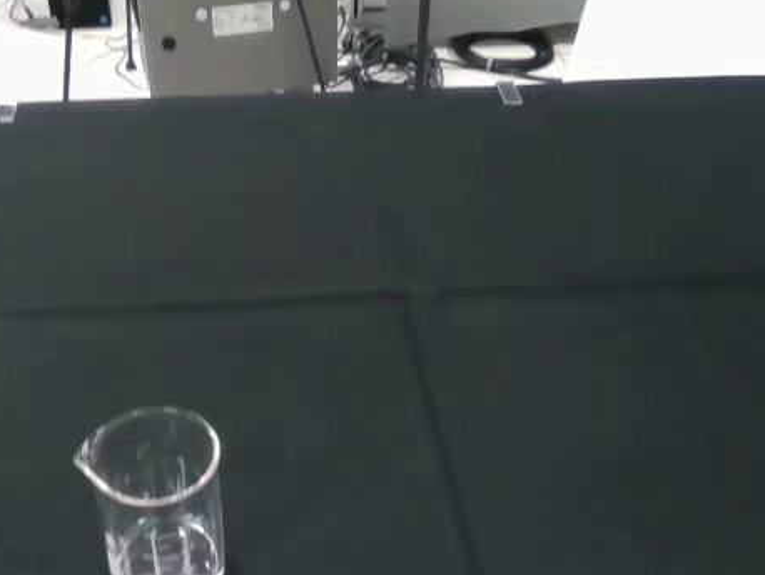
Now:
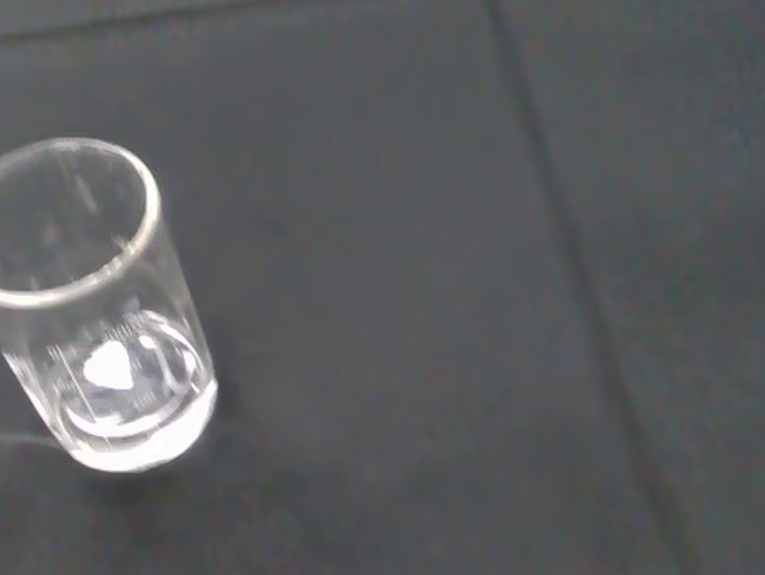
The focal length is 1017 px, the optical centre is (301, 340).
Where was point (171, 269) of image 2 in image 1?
[212, 488]
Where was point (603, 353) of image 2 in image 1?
[469, 561]
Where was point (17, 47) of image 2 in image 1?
[75, 315]
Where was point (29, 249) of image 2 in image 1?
[120, 468]
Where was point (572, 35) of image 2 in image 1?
[456, 349]
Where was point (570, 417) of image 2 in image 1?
out of view
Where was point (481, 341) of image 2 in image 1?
[394, 548]
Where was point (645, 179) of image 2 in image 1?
[499, 451]
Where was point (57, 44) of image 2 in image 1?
[104, 316]
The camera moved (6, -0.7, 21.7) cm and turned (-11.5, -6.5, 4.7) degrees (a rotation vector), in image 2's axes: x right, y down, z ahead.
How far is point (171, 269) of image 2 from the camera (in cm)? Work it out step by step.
Match in image 1: (212, 488)
Lens distortion: small
With the camera's turn undone = (212, 488) rotated by (11.5, 6.5, -4.7) degrees = (332, 285)
Shift in x = 332 - 171 = 161 px
Pixels from centre = 332 - 301 = 31 px
Depth = (focal length * move right - pixels from centre * move ahead) / shift = (1017 * 6 - 31 * 21.7) / 161 = (6102 - 672.7) / 161 = 5429.3 / 161 = 33.7 cm
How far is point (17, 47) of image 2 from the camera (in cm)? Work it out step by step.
Match in image 1: (75, 315)
Lens distortion: small
With the camera's turn undone = (75, 315) rotated by (11.5, 6.5, -4.7) degrees = (180, 124)
Shift in x = 180 - 17 = 163 px
Pixels from centre = 180 - 301 = -121 px
Depth = (focal length * move right - pixels from centre * move ahead) / shift = (1017 * 6 - (-121) * 21.7) / 163 = (6102 - (-2625.7)) / 163 = 8727.7 / 163 = 53.5 cm
